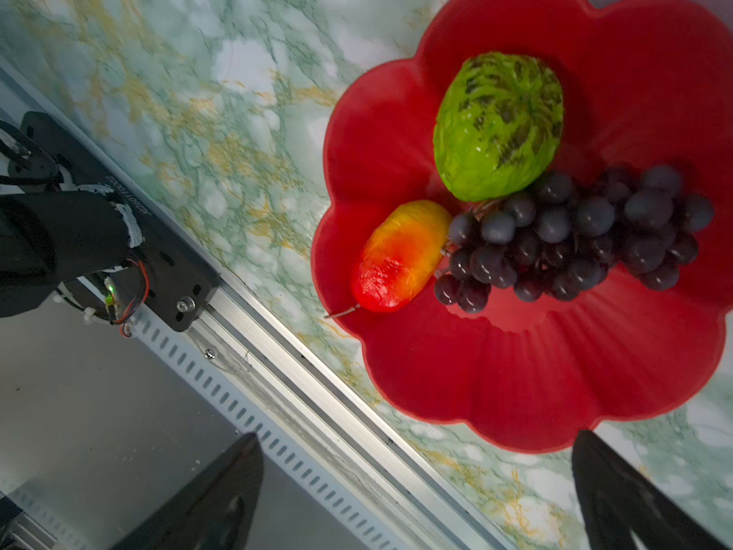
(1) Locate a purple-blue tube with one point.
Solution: No purple-blue tube in view, so I can't say.
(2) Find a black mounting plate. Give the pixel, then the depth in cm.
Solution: (173, 281), 27.5 cm
